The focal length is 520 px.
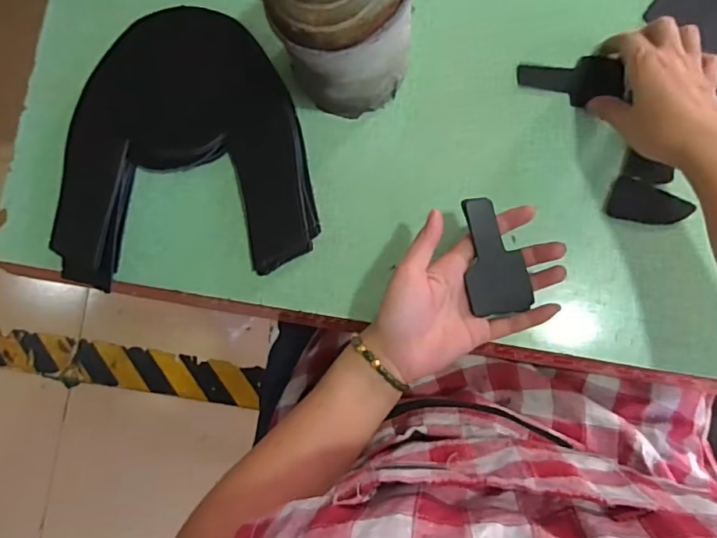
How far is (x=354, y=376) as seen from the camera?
1.275 feet

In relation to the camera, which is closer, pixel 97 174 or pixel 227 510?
pixel 227 510

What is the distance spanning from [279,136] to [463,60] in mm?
180

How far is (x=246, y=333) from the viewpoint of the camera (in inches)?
47.69

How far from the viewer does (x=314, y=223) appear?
46.5cm

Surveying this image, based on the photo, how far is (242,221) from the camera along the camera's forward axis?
1.574 feet

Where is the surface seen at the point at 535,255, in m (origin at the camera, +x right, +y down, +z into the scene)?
(0.138, -0.011, 0.411)

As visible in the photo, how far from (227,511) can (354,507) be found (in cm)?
15.0

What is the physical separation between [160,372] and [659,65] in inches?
45.06

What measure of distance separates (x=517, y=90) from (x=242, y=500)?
0.41m

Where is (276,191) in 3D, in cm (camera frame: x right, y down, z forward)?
(-7.3, -6.9, 46.7)

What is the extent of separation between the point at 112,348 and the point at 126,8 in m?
0.91

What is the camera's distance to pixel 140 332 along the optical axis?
1225 millimetres

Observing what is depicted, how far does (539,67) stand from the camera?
0.47 metres

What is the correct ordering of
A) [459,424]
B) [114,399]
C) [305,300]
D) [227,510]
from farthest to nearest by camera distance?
[114,399], [305,300], [459,424], [227,510]

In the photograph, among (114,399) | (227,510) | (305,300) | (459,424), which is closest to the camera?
(227,510)

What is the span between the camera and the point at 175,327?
1.20 metres

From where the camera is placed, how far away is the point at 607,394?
46.9cm

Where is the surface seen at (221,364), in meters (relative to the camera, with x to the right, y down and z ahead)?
(-0.318, 0.222, 1.213)

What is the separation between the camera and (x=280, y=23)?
36.7 centimetres

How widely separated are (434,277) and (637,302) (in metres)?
0.18

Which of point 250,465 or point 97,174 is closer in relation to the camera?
point 250,465

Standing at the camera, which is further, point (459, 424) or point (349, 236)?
point (349, 236)
